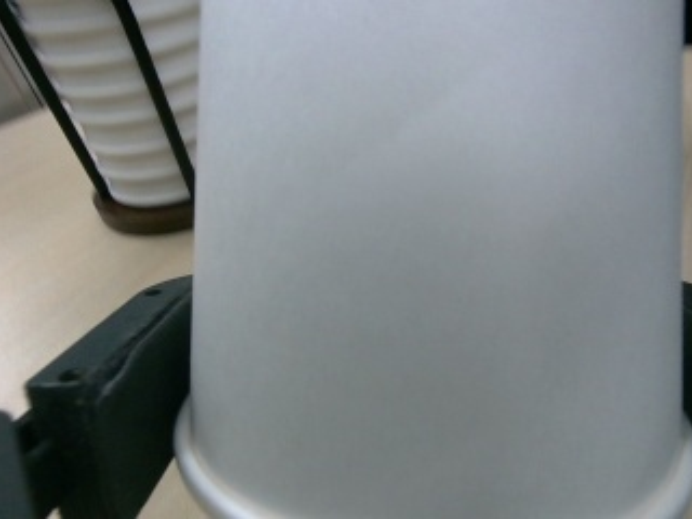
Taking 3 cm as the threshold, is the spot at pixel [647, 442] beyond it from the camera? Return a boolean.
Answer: true
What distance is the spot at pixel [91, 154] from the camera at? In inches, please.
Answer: 10.5 in
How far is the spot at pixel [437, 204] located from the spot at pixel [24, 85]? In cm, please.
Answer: 182.3 cm
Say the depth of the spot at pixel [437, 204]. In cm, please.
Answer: 5.1 cm
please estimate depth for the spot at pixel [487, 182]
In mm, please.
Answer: 50 mm
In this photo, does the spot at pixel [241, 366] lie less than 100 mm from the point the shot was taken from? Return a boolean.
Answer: true
